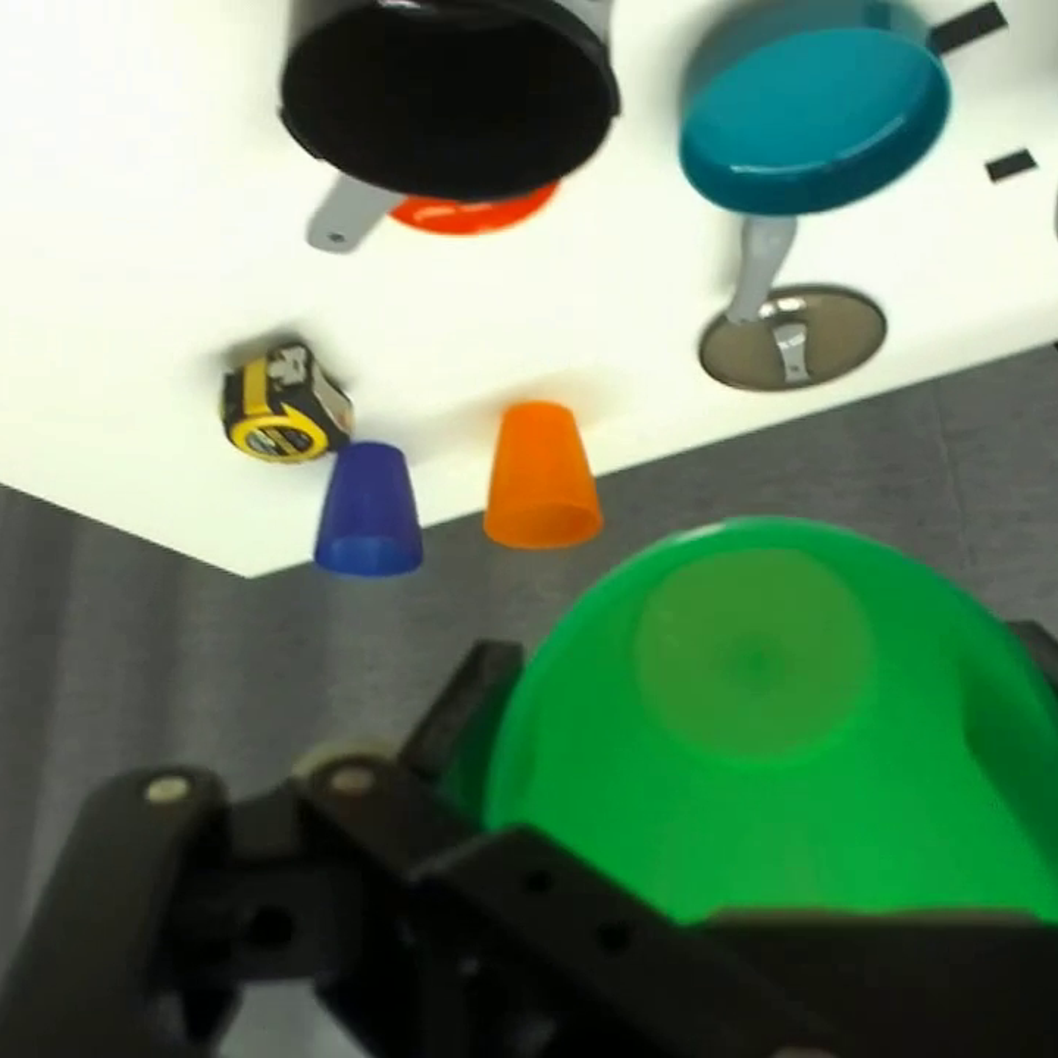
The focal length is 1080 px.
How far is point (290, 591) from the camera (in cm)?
149.4
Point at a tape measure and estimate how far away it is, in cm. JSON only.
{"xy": [287, 404], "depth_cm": 62.6}
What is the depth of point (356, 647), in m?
1.43
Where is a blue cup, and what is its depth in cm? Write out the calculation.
Position in the image: (368, 506)
Edge pixels: (365, 576), (381, 443)
Span in pixels = sqrt((381 - 365)**2 + (576 - 443)**2) = 134 px
Physical span ~ 9.5 cm
Depth = focal length * physical span / span in pixels = 1080 * 9.5 / 134 = 76.6 cm
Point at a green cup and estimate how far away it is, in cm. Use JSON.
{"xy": [761, 823], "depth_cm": 16.1}
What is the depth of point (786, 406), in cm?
73.7
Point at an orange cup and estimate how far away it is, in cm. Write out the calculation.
Position in the image: (541, 478)
Edge pixels: (543, 401), (543, 548)
Span in pixels = 548 - 401 = 147 px
Physical span ~ 9.8 cm
Depth = focal length * physical span / span in pixels = 1080 * 9.8 / 147 = 72.0 cm
